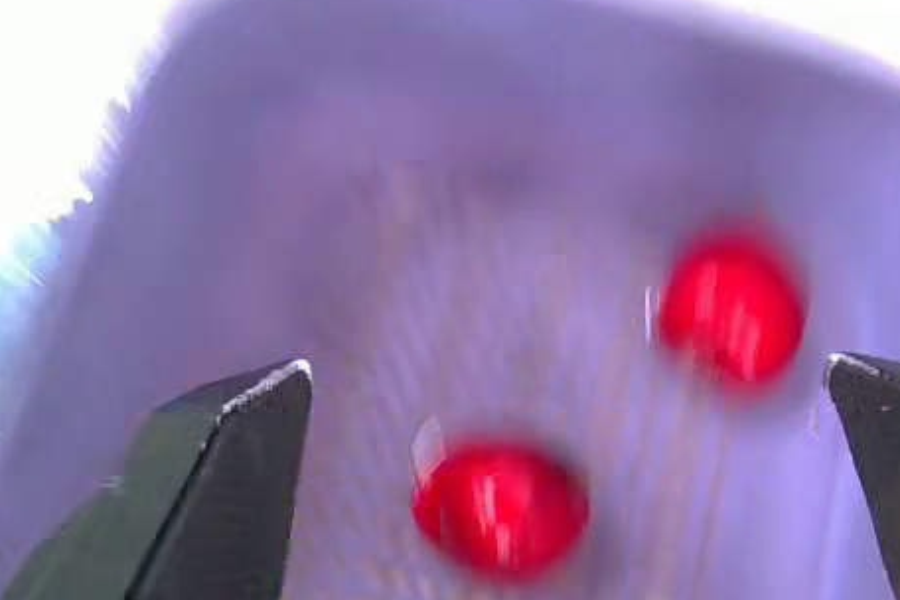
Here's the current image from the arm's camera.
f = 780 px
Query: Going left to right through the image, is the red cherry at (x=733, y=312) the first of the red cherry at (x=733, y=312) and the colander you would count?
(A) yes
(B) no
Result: B
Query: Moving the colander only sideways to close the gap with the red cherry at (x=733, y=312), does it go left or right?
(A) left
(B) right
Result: B
